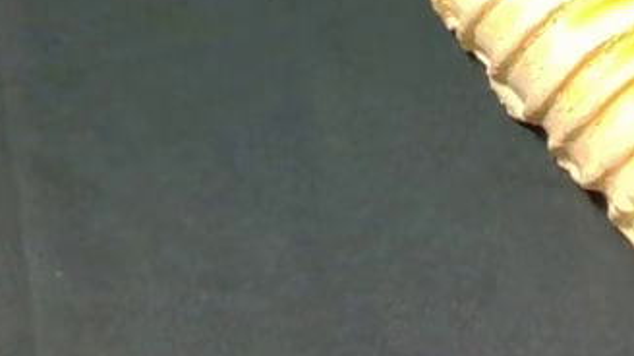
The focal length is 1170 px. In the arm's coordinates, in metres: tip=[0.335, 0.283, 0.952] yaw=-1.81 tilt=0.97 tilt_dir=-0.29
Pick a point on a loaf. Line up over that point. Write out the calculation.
Loaf: at (617, 66)
Where the gripper would land: below the image
Gap right in the image ≈ 0.086 m
Gap up in the image ≈ 0.138 m
Image right, in the arm's axes = (cos(yaw), sin(yaw)) = (cos(-1.81), sin(-1.81)) = (-0.237, -0.972)
Image up, in the arm's axes = (-sin(yaw), cos(yaw)) = (0.972, -0.237)
Move = gap right × image right + gap up × image up = 0.086 × (-0.237, -0.972) + 0.138 × (0.972, -0.237) = (0.114, -0.116) m
New position = tip + move = (0.335, 0.283) + (0.114, -0.116) = (0.449, 0.167) m
Distance to move = √(0.114² + (-0.116)²) = 0.163 m
Lined up already (within 0.02 m)? 0.163 ≥ 0.02, so no
